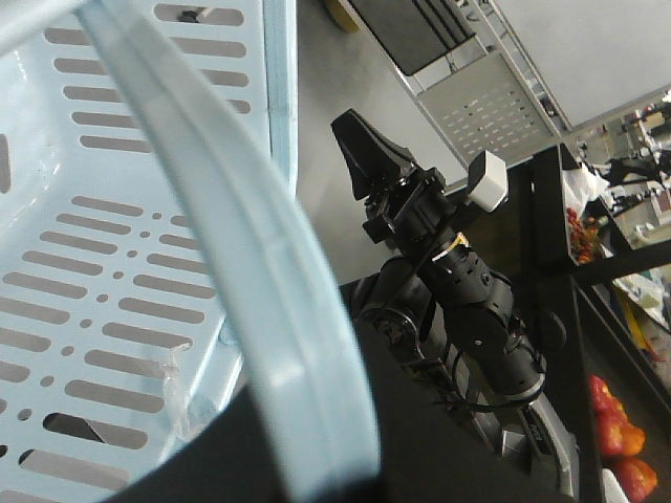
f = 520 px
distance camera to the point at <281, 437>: 0.08 metres.
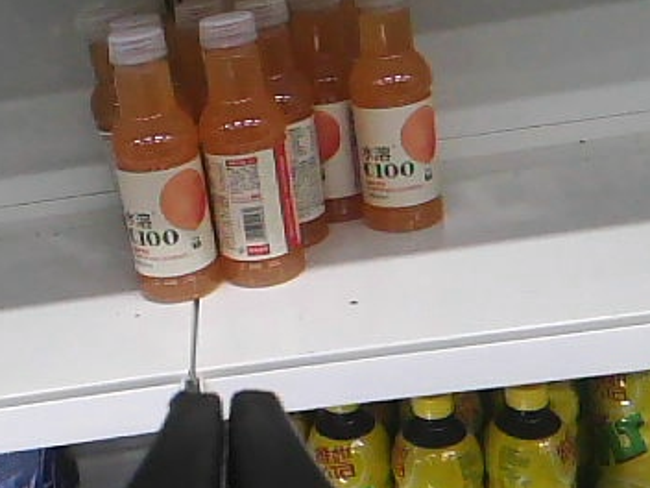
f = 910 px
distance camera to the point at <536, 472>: 0.69 metres.
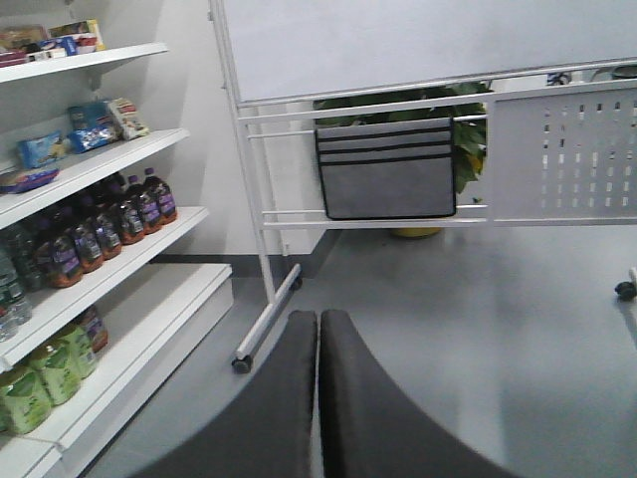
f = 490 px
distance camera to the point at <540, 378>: 1.25 metres.
